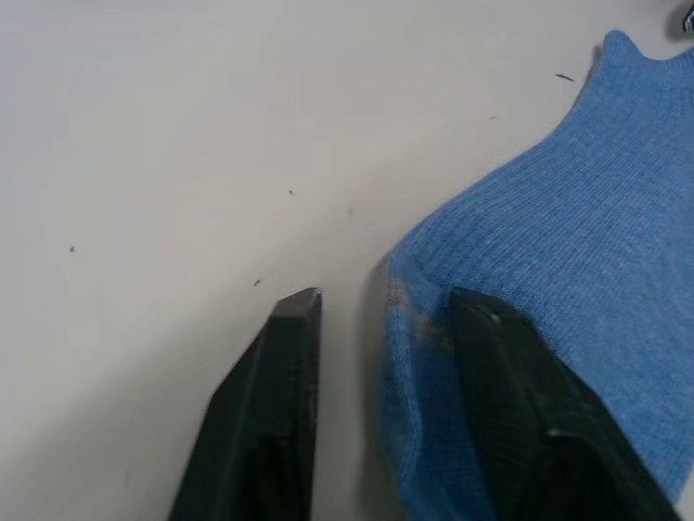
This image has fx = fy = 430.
Q: Which is closer to where the photo was taken from, the spot at pixel (435, 251) or the spot at pixel (309, 443)?
A: spot at pixel (309, 443)
Q: In terms of distance to the camera, which is greater: the spot at pixel (447, 410) or the spot at pixel (307, 214)?
A: spot at pixel (307, 214)
Q: Range to the spot at pixel (475, 329)? Use inches. Just the number.
A: 3.1
Q: How much distance separates the camera from the spot at pixel (622, 377)? Use inches. Just the number.
A: 3.7
Q: Say the depth of the spot at pixel (633, 359). Use inches. Just the number.
A: 3.8
Q: Next, the distance between the spot at pixel (307, 214) and the spot at pixel (309, 443). Use inches. Just the number.
A: 2.5
Q: dist the spot at pixel (447, 410) to the spot at pixel (435, 251)? Use inches. Just the number.
A: 1.4
